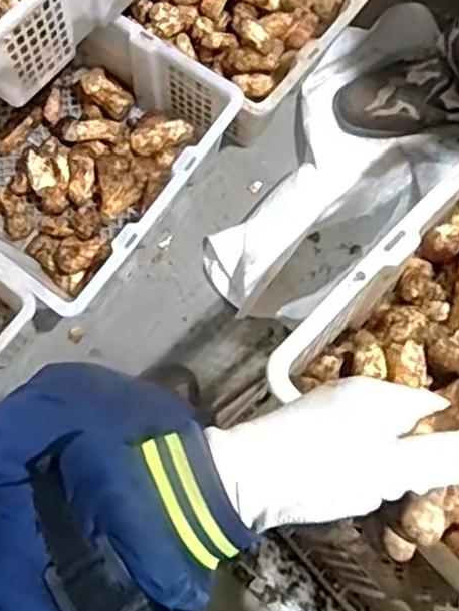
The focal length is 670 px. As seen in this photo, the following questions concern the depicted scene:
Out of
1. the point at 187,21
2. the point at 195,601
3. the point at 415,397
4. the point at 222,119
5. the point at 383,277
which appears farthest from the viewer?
the point at 187,21

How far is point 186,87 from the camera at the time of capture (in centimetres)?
86.3

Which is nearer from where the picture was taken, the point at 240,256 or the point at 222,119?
the point at 222,119

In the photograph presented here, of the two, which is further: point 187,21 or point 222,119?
point 187,21

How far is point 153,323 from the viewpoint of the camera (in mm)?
932

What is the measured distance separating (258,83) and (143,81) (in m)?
0.164

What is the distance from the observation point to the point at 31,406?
1.387 feet

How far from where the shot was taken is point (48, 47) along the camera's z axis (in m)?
0.740

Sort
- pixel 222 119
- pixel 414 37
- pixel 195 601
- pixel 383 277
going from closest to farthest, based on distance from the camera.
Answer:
pixel 195 601 → pixel 383 277 → pixel 222 119 → pixel 414 37

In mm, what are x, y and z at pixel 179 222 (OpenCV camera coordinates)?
(-72, -120, 951)

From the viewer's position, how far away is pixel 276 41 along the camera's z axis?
91.2 centimetres

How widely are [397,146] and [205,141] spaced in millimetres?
338

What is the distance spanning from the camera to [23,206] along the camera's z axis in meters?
0.927

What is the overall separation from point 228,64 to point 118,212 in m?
0.253

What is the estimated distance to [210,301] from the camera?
3.068 ft

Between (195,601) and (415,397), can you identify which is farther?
(415,397)

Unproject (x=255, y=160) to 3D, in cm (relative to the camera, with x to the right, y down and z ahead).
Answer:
(3.8, -21.6, 98.2)

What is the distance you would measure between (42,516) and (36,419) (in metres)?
0.086

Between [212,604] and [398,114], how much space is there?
0.681m

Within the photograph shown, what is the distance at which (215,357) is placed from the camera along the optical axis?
3.031ft

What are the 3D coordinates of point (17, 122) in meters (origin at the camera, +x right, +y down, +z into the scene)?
(-0.309, -0.267, 0.938)

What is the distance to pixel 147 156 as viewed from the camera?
0.918 metres

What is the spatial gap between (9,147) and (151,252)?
26.5 cm
